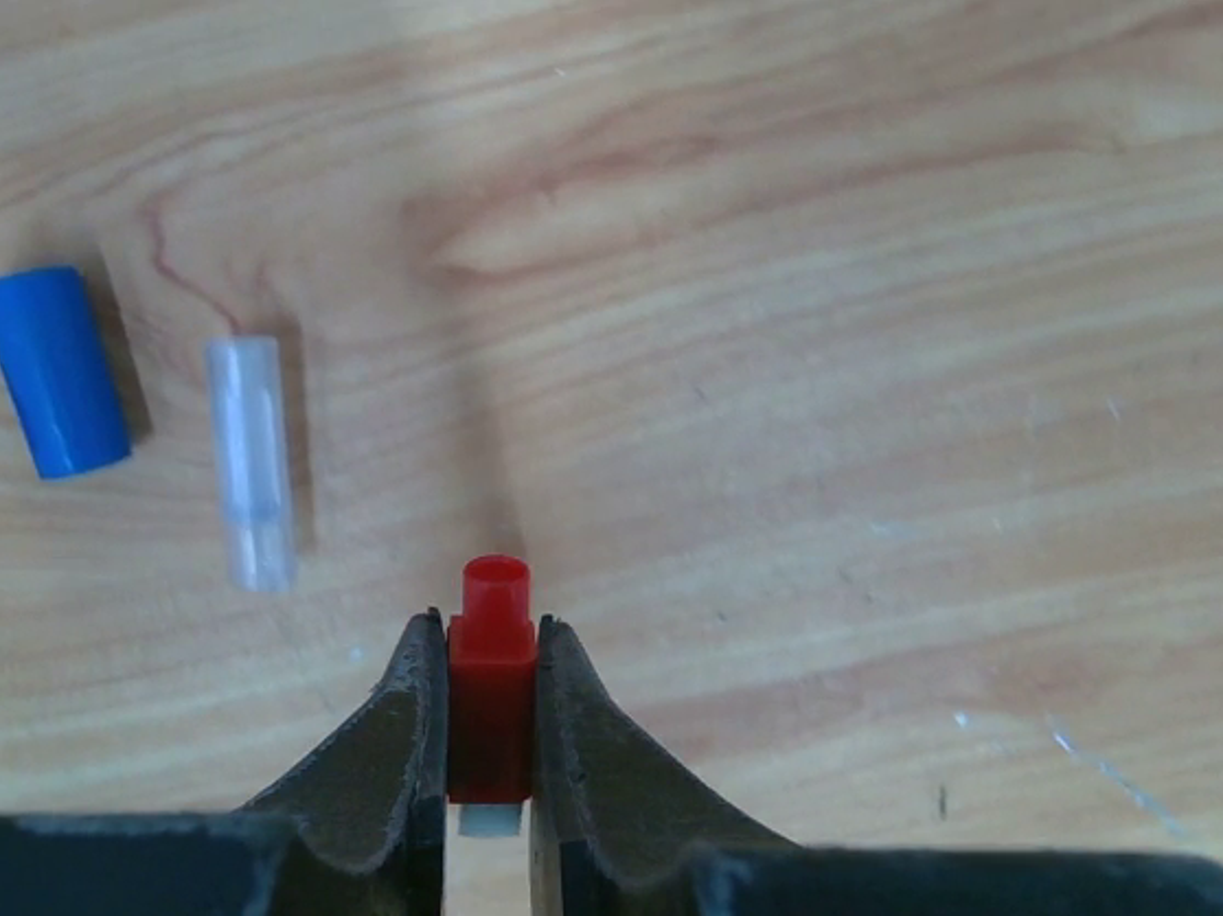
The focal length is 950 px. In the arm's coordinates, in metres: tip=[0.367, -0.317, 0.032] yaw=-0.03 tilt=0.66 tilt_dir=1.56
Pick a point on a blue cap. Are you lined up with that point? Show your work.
Blue cap: at (36, 307)
Where the gripper would land if lowered straight down: (500, 606)
Offset right in the picture ≈ -0.070 m
Offset up in the picture ≈ 0.050 m
Picture right, in the arm's axes = (cos(yaw), sin(yaw)) = (cos(-0.03), sin(-0.03)) = (1.000, -0.030)
Picture up, in the arm's axes = (-sin(yaw), cos(yaw)) = (0.030, 1.000)
Move = offset right * picture right + offset up * picture up = -0.070 * (1.000, -0.030) + 0.050 * (0.030, 1.000) = (-0.069, 0.052) m
New position = tip + move = (0.367, -0.317) + (-0.069, 0.052) = (0.298, -0.265) m
Length of the move = sqrt((-0.069)^2 + 0.052^2) = 0.086 m
Lined up (within 0.02 m)? 0.086 >= 0.02, so no
